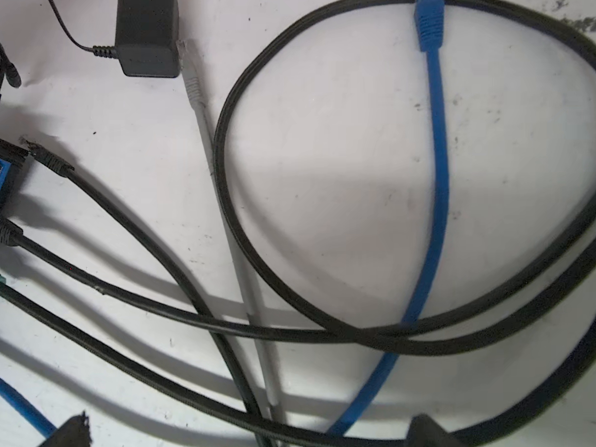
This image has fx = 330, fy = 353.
<question>Turning the image 90 degrees counterclockwise, in which half would the black power adapter located at [147, 28] land, top or bottom?</question>
<answer>bottom</answer>
<question>A guess about which side of the loose black plug located at [50, 158] the black power adapter located at [147, 28] is on turned out incorrect. Which side was guessed, right or left?</question>
<answer>left</answer>
